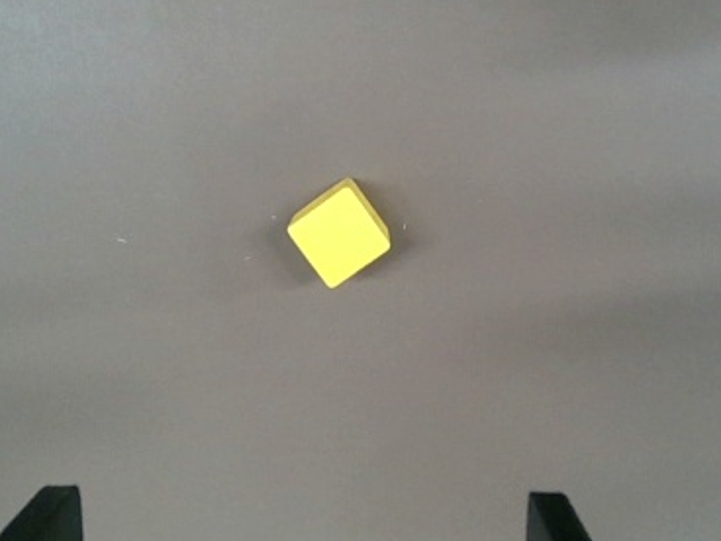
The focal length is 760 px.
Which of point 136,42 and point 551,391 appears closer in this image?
point 136,42

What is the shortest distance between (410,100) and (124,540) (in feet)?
1.31

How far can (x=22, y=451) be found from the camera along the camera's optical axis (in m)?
0.58

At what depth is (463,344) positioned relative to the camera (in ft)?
1.82

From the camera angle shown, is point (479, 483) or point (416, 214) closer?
point (416, 214)

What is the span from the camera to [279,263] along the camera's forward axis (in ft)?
1.78

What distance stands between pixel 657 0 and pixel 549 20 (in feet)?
0.24

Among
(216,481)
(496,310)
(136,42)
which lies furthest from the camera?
(216,481)

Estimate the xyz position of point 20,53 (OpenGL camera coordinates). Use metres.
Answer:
(-0.232, 0.148, -0.509)

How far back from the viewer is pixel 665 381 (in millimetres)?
558

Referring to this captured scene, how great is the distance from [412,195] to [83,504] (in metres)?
0.35

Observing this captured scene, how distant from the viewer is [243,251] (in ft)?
1.77

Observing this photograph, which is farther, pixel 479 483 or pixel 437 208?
pixel 479 483

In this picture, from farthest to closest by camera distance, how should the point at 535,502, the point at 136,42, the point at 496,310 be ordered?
the point at 496,310, the point at 136,42, the point at 535,502

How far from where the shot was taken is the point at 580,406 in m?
0.56

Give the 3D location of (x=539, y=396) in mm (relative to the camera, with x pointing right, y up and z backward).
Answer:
(132, -93, -562)

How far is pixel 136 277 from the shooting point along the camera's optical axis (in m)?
0.55

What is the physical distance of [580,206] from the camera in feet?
1.73

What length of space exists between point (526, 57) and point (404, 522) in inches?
13.97

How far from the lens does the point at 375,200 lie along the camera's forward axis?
52.9 cm

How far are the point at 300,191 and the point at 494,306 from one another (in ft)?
0.53

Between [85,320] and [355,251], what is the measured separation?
21.5cm

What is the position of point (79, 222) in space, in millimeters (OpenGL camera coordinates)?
(-199, 34, -536)
